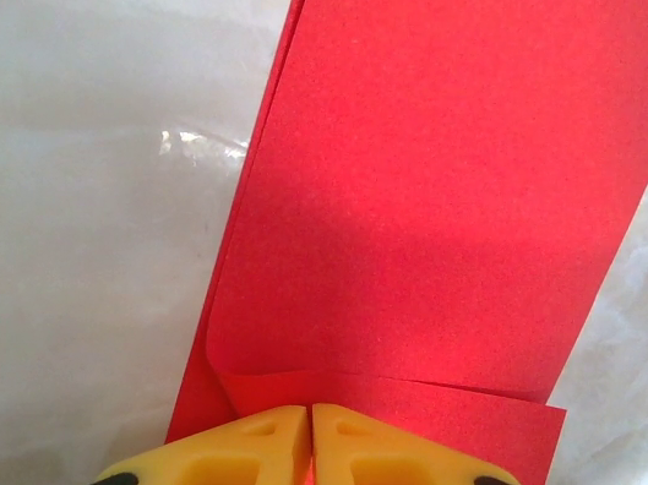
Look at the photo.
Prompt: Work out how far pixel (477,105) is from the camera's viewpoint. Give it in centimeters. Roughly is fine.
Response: 9cm

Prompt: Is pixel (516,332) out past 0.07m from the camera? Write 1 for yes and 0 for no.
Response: 1

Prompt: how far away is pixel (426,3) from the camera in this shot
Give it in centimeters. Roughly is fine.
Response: 8cm

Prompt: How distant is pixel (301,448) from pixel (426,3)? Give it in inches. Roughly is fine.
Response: 3in

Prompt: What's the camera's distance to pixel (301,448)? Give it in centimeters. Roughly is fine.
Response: 8cm

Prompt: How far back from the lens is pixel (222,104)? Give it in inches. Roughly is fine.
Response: 3in

